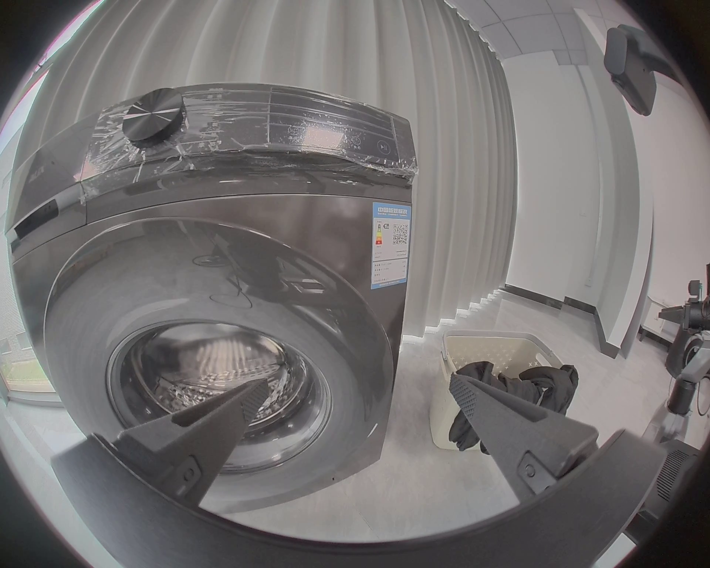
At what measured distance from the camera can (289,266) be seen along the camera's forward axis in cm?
16.3

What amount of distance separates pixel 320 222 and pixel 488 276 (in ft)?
6.131

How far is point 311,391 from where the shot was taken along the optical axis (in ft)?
0.940

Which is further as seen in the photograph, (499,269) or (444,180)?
(499,269)

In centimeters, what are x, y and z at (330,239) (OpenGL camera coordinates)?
(-2.6, 4.8, -20.4)

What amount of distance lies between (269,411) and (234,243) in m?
0.339

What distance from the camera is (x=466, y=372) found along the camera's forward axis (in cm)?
38.1

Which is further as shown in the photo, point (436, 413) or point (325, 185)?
point (436, 413)

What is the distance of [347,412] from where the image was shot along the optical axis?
0.831 ft

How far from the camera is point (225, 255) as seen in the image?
0.437ft

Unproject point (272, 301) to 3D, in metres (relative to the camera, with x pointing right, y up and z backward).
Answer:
(-0.075, -0.016, -0.166)

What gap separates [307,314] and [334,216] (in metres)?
0.106

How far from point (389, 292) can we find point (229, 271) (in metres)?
0.200

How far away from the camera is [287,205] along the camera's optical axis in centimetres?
17.1

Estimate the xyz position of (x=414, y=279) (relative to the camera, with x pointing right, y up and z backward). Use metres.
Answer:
(0.324, 0.025, -1.016)

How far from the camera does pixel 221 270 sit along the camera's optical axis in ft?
0.445

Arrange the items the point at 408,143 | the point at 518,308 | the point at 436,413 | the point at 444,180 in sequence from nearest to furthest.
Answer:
the point at 408,143, the point at 436,413, the point at 444,180, the point at 518,308

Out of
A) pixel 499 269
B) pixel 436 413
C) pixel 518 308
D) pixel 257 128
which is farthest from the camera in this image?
pixel 499 269

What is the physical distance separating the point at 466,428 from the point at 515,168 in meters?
2.423

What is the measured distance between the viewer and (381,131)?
192mm

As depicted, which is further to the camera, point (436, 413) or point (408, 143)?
point (436, 413)

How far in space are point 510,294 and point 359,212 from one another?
2440mm

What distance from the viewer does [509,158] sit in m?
1.331
